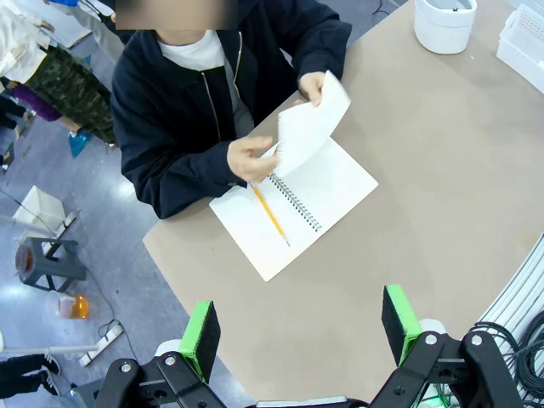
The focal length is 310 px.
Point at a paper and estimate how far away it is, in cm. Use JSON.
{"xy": [329, 184], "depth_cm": 58.3}
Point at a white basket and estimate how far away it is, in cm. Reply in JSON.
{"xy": [514, 47], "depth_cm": 45.9}
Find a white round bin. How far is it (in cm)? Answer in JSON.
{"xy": [443, 23], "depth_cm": 49.1}
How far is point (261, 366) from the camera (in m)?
0.528
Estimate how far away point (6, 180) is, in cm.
258.2
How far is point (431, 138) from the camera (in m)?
0.545
